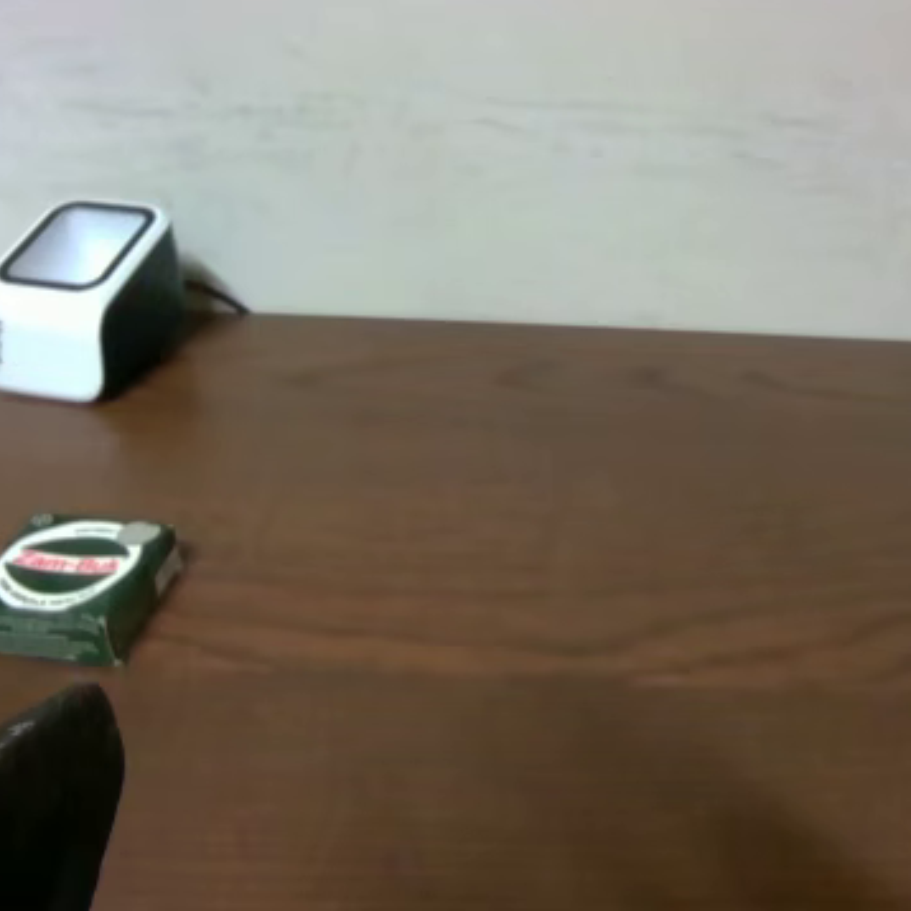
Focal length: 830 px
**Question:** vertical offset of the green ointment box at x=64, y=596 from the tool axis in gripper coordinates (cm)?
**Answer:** down by 11.1 centimeters

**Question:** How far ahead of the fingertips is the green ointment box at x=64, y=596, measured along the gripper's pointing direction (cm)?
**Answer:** 19.0 centimeters

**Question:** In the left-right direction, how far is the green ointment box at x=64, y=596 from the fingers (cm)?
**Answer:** left by 17.5 centimeters

